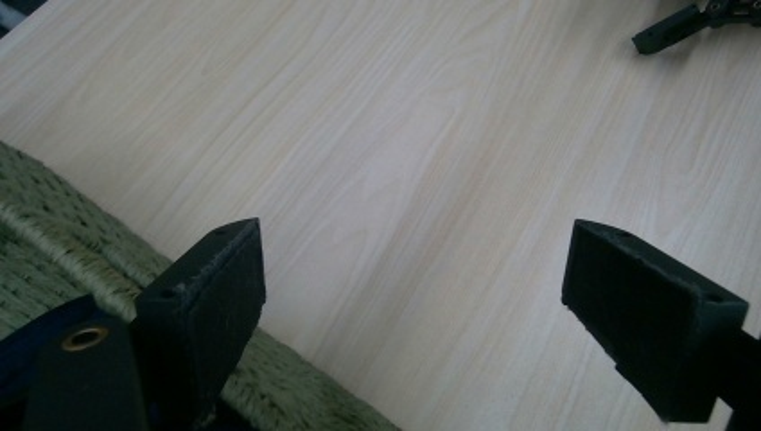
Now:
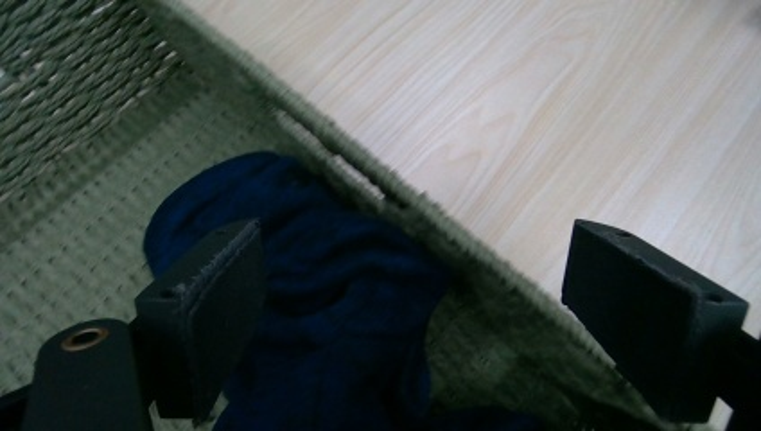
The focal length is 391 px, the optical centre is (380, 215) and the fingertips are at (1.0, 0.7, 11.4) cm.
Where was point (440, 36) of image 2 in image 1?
[316, 104]
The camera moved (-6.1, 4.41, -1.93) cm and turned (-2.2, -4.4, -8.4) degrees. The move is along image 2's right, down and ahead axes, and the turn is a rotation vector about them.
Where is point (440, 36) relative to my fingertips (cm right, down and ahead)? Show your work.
Match in image 1: (316, 104)
Lens distortion: small
With the camera's turn undone = (316, 104) rotated by (2.2, 4.4, 8.4) degrees = (364, 83)
Disparity in x = 364 - 440 = -76 px
Pixels from centre = 364 - 380 = -16 px
Depth = (focal length * move right - pixels from centre * move ahead) / disparity = (391 * (-6.1) - (-16) * (-1.93)) / (-76) = (-2385.1 - 30.88) / (-76) = -2415.98 / (-76) = 31.8 cm
Right of the camera = (x - centre x) * depth / focal length = (440 - 380) * 31.8 / 391 = 4.9 cm
Down from the camera = (y - centre y) * depth / focal length = (36 - 215) * 31.8 / 391 = -14.6 cm
From the fingertips = (right, down, depth) - fingertips = (4.9, -14.6, 31.8) - (1.0, 0.7, 11.4) = (3.9, -15.3, 20.4) cm
Between the fingers? no
